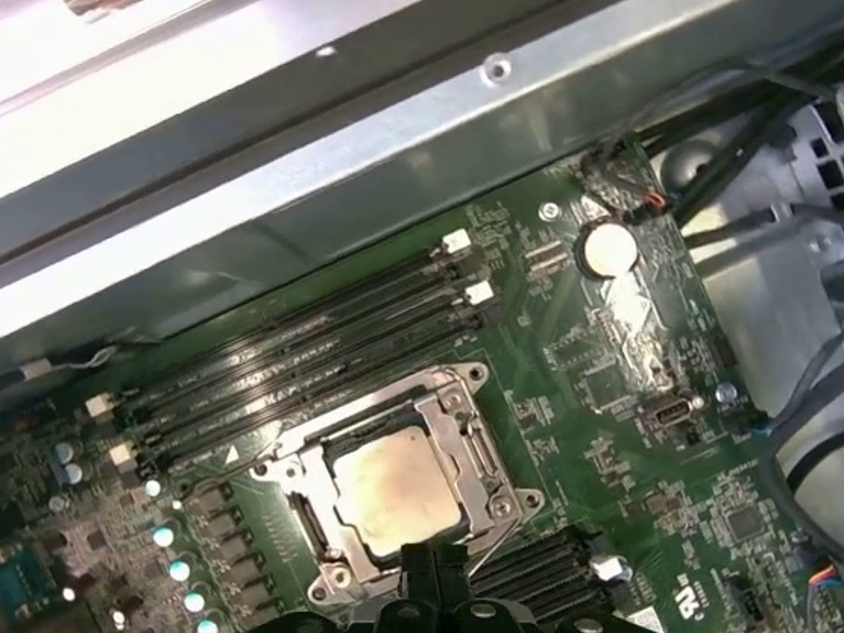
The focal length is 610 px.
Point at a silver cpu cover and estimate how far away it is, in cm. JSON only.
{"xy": [395, 468], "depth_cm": 23.3}
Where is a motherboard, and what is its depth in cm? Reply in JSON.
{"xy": [507, 381], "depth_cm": 23.9}
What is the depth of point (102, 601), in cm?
24.5
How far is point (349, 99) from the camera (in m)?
0.089
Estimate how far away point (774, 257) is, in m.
0.250
